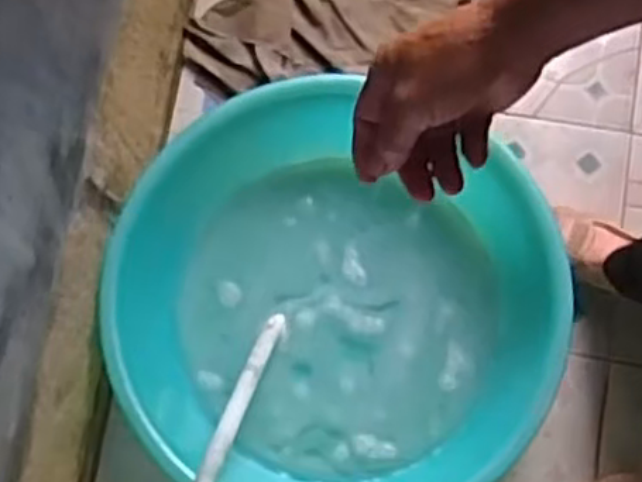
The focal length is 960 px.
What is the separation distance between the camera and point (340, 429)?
1.18 metres

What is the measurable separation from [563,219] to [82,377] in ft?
1.99

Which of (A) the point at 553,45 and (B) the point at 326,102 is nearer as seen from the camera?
(A) the point at 553,45

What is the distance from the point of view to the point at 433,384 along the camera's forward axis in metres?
1.19

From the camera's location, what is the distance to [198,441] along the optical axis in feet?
3.94

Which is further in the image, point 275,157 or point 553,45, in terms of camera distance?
point 275,157

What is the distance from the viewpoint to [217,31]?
131.0 centimetres

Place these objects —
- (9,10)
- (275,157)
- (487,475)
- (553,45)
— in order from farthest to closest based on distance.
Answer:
(275,157)
(487,475)
(9,10)
(553,45)

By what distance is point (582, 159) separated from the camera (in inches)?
49.99

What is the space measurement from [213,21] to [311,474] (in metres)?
0.61

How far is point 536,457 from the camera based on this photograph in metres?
1.19

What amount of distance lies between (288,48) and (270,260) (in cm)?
29.2

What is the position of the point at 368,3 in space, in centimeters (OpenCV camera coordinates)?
(6.5, -32.4, 130.5)

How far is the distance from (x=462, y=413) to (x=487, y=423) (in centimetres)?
3.3

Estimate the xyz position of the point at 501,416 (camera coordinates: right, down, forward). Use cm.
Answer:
(22.1, 21.5, 117.3)

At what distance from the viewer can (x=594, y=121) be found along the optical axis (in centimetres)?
128.0

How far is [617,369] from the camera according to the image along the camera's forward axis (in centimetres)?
120.2

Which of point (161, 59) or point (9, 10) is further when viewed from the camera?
point (161, 59)

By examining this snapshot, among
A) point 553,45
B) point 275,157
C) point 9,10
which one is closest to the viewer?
point 553,45

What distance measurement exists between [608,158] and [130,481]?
747 millimetres

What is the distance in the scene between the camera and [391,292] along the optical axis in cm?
121.1

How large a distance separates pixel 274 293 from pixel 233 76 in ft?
0.98

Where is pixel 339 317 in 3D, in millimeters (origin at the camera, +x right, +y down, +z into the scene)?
(23, 96, 1210)
